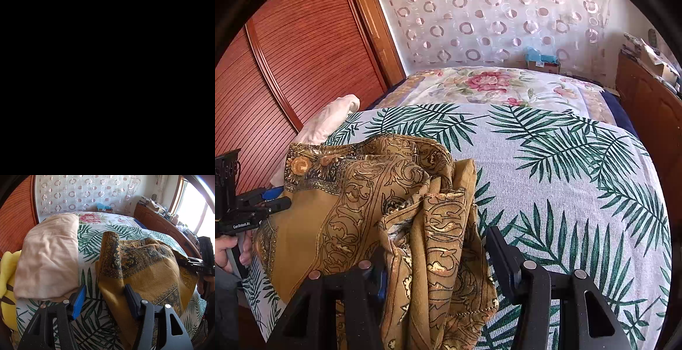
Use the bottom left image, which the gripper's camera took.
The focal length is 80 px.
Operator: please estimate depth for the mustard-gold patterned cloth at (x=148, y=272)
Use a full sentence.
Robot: The camera depth at the mustard-gold patterned cloth at (x=148, y=272) is 0.132 m.
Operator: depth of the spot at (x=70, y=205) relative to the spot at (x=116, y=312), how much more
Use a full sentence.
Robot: Measured from the camera, the spot at (x=70, y=205) sits behind the spot at (x=116, y=312) by 1.236 m.
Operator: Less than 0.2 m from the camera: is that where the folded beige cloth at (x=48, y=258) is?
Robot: Yes
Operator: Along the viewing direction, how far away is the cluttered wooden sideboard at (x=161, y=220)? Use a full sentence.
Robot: The depth of the cluttered wooden sideboard at (x=161, y=220) is 1.122 m.
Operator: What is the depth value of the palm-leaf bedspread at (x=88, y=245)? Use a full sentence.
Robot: The range from the camera to the palm-leaf bedspread at (x=88, y=245) is 0.186 m.
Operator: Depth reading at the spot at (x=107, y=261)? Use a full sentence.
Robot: In camera coordinates, the spot at (x=107, y=261) has a depth of 0.111 m.
